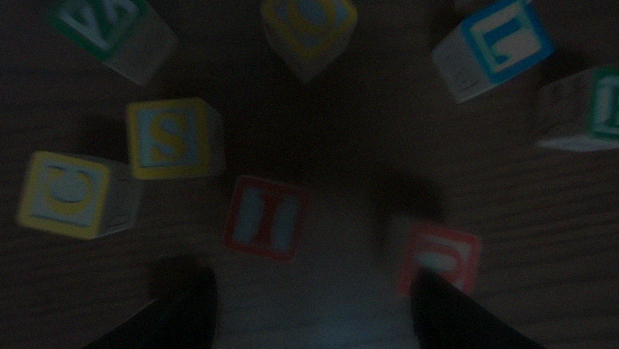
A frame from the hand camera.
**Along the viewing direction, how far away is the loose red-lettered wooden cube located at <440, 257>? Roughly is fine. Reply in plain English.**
In this image, the depth of the loose red-lettered wooden cube located at <440, 257> is roughly 13 centimeters.

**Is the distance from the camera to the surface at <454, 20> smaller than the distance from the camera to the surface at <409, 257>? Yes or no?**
No

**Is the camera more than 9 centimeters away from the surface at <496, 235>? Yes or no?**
Yes

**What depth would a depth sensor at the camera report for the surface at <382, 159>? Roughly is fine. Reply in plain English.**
In camera coordinates, the surface at <382, 159> has a depth of 16 centimeters.

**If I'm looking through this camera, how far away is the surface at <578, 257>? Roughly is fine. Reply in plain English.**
Along the camera's viewing axis, the surface at <578, 257> is 16 centimeters out.

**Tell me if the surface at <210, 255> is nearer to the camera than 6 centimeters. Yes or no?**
No

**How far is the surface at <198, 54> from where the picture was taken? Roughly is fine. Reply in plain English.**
The distance from the camera to the surface at <198, 54> is 15 centimeters.

